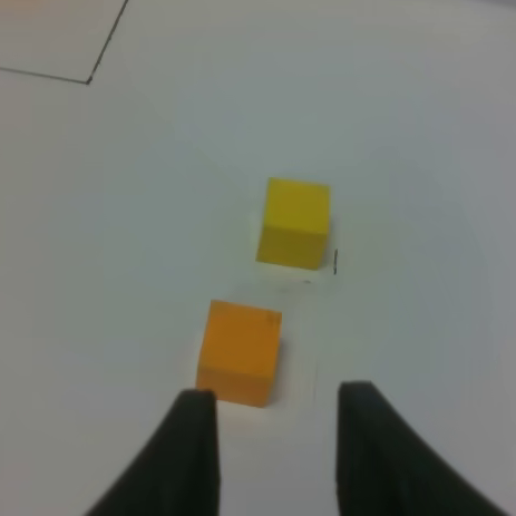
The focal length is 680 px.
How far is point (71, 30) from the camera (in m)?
0.560
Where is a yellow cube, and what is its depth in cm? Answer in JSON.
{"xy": [297, 214], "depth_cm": 41.4}
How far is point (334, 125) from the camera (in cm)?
53.0
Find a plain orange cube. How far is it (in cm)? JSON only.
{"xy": [240, 346], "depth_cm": 35.5}
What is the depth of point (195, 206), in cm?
46.0
